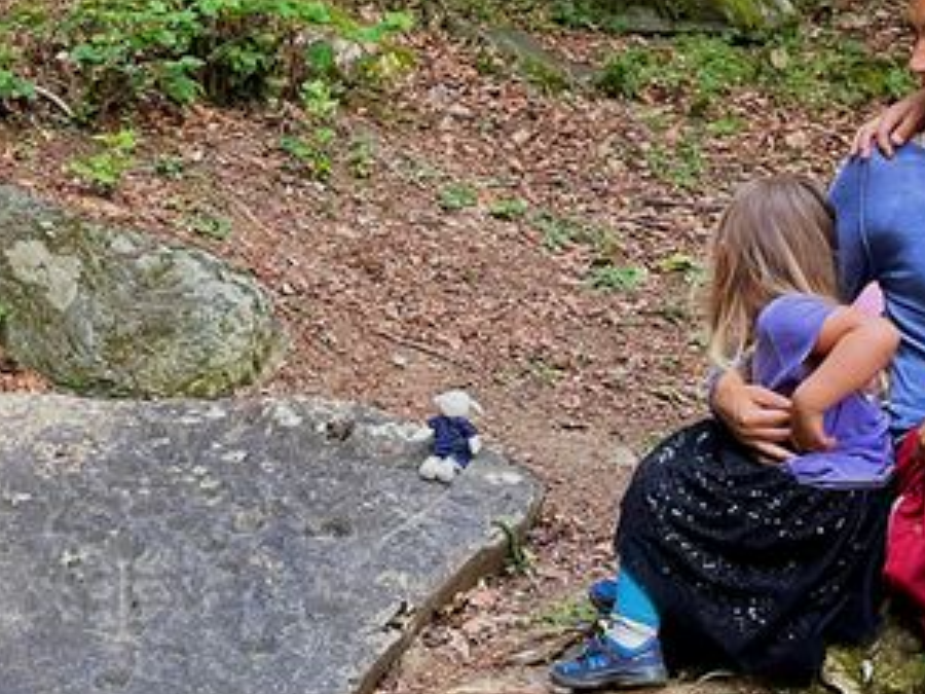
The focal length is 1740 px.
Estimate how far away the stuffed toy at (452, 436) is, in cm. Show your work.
Edge pixels: (459, 389), (445, 483)
Real span ≈ 26.2 cm
Span in pixels = √((459 − 445)² + (483 − 389)²) = 95 px
Distance from the camera = focal length × real span / span in pixels = 1740 × 26.2 / 95 = 479.9 cm
